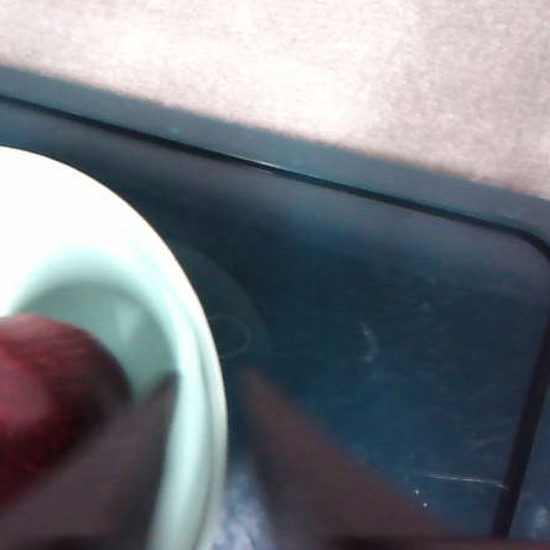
### If you were aiming the camera, would you swing it right or left to put the dark tray @ [411, 300] dead centre?
right

### Cutting the print down the middle and keeping only the left piece, would you still have most of the dark tray @ [411, 300]?
no

